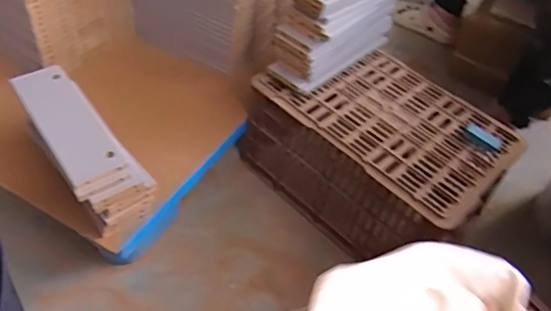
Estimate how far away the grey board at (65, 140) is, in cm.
79.3
